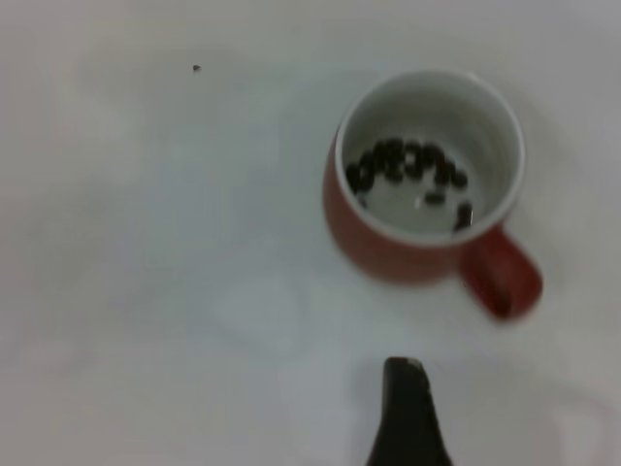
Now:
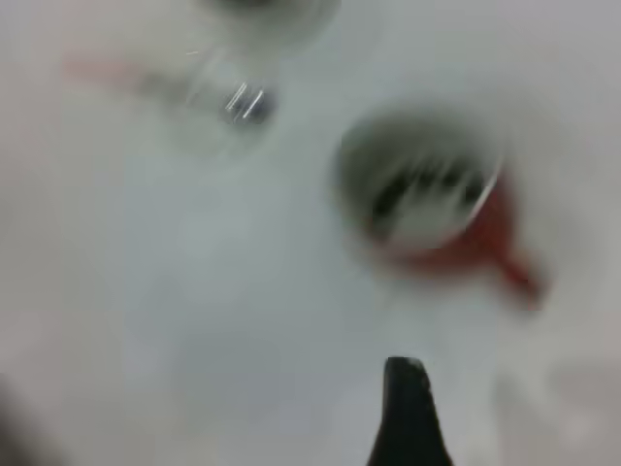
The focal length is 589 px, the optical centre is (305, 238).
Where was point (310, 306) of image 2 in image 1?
[118, 30]
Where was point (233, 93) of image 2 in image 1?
out of view
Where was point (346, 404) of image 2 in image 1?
[137, 126]
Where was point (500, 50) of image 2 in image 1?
out of view
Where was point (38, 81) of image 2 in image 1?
out of view
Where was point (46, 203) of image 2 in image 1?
out of view
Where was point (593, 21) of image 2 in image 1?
out of view
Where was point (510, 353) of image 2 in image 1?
[295, 100]
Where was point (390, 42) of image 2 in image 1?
out of view
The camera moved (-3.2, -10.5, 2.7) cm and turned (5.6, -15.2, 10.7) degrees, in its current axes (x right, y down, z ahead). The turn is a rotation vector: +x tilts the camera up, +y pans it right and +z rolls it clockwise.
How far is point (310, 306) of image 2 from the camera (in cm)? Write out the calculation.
In image 1: (118, 30)
Lens distortion: small
Without the rotation = (118, 30) rotated by (-5.6, 15.2, -10.7) degrees = (255, 123)
Parallax in y = 123 - 306 = -183 px
Pixels from centre = 123 - 238 = -115 px
Depth = (focal length × move down - pixels from centre × move ahead) / parallax = (589 × (-10.5) - (-115) × 2.7) / (-183) = (-6184.5 - (-310.5)) / (-183) = -5874 / (-183) = 32.1 cm
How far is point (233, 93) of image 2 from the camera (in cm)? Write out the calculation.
In image 1: out of view, so can't triangulate
Depth ≈ 37.3 cm
